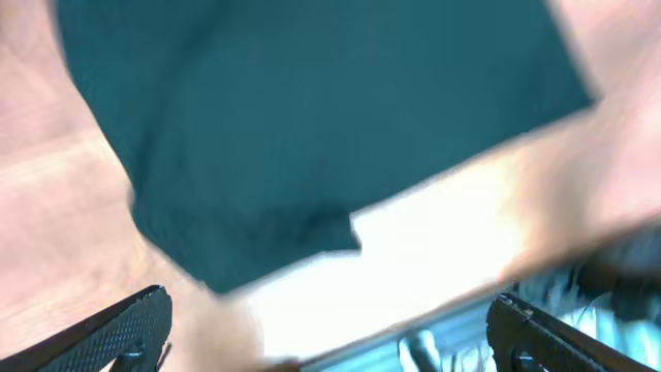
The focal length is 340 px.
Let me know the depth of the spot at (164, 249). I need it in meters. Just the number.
0.415
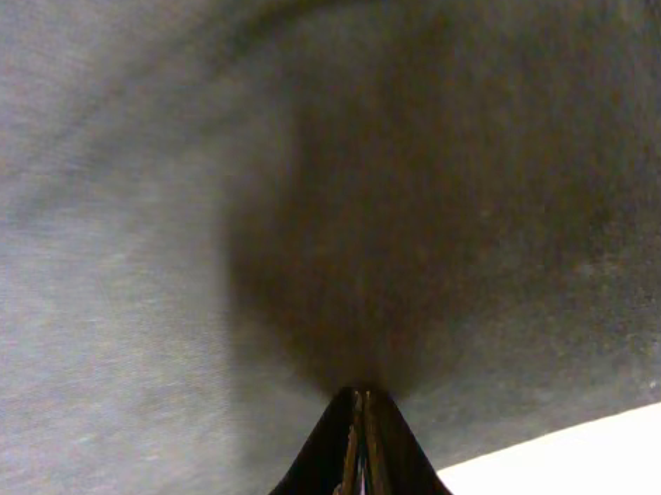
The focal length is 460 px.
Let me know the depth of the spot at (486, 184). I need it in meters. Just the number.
0.086
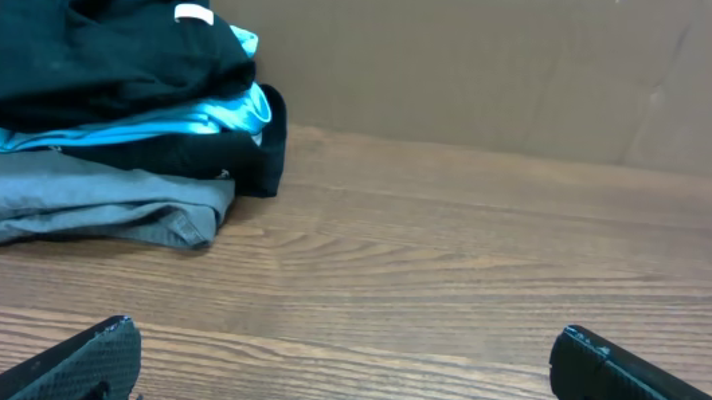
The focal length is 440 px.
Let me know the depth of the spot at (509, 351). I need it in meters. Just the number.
0.316
